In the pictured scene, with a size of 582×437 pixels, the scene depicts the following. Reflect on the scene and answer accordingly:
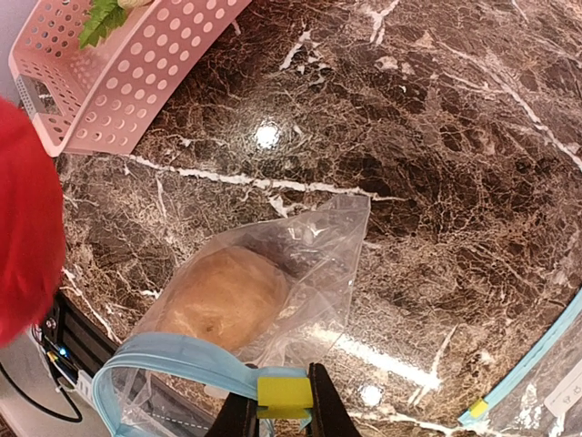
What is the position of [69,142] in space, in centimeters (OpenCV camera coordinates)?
(-15.5, -5.5, 18.5)

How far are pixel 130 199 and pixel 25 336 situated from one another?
32.8cm

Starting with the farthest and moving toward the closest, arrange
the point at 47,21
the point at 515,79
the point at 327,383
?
the point at 47,21 > the point at 515,79 > the point at 327,383

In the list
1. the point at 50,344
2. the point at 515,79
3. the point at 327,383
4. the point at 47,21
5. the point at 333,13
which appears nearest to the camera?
the point at 327,383

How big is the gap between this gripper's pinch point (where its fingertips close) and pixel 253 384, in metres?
0.022

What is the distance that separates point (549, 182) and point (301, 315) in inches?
8.04

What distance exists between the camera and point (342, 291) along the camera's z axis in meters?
0.209

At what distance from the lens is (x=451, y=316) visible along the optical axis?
187 mm

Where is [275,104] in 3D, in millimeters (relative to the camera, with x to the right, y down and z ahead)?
(-6, -85, 221)

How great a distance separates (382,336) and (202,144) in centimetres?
19.9

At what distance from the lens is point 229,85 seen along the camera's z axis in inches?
9.11

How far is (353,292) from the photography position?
0.207 metres

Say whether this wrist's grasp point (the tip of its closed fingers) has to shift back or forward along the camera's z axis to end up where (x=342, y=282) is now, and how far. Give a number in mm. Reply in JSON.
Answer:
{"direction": "forward", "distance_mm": 115}

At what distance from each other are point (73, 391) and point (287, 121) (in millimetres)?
425

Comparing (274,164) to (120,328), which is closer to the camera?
(274,164)

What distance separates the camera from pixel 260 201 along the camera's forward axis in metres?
0.226

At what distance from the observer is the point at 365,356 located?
205 mm

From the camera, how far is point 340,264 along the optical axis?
0.209 m

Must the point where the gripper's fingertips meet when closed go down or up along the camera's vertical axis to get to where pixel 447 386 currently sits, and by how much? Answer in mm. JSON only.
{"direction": "down", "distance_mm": 73}

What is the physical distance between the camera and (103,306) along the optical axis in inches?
11.02

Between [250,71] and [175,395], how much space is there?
298 millimetres

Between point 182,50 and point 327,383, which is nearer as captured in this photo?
point 327,383

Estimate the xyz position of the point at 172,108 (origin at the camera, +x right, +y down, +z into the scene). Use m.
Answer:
(-0.096, -0.095, 0.248)

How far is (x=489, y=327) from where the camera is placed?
0.585 feet

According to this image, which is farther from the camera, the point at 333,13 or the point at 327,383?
the point at 333,13

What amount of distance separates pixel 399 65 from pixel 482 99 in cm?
6.4

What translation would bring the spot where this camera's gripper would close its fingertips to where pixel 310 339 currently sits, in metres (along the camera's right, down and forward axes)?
(0.019, 0.034, 0.117)
